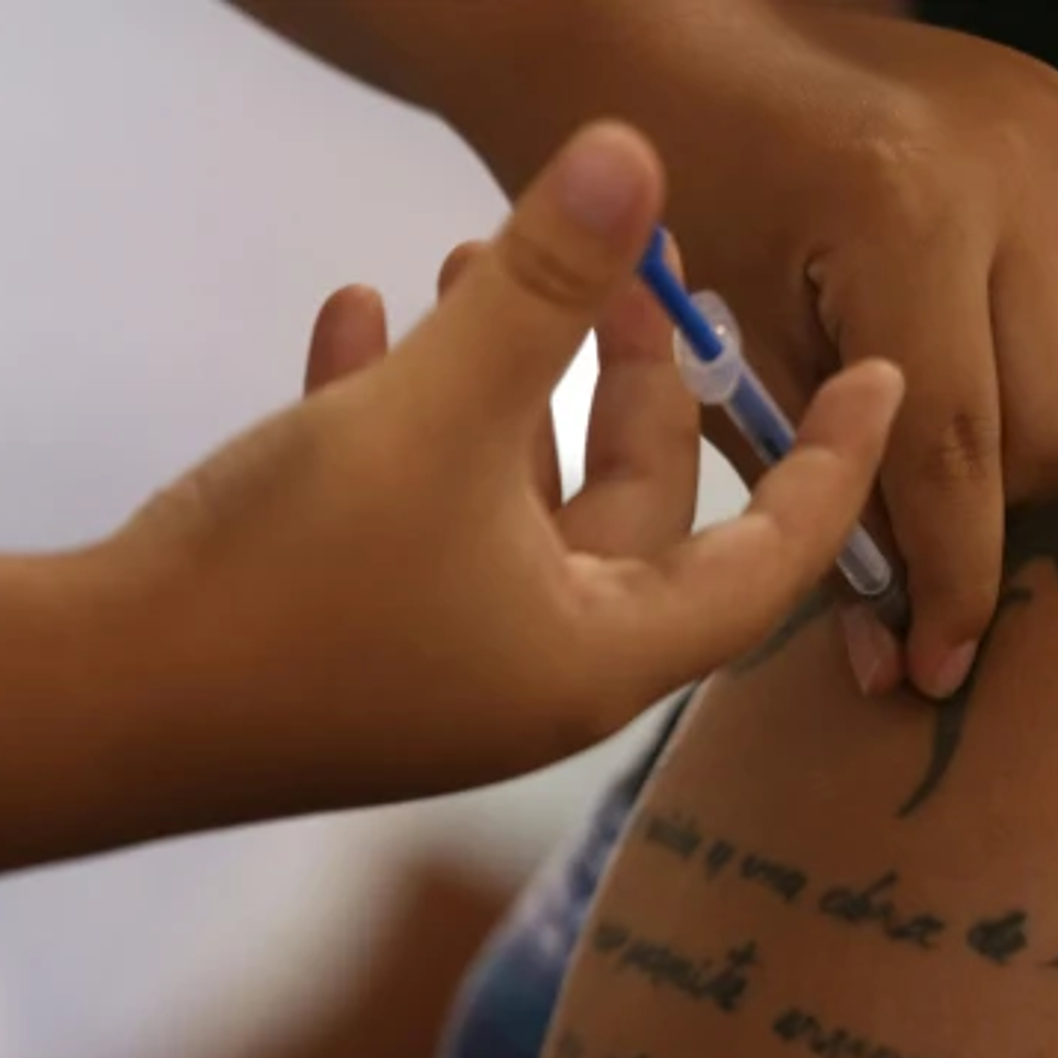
Report the depth value at the syringe at column 755, row 412.
around 45.8 centimeters

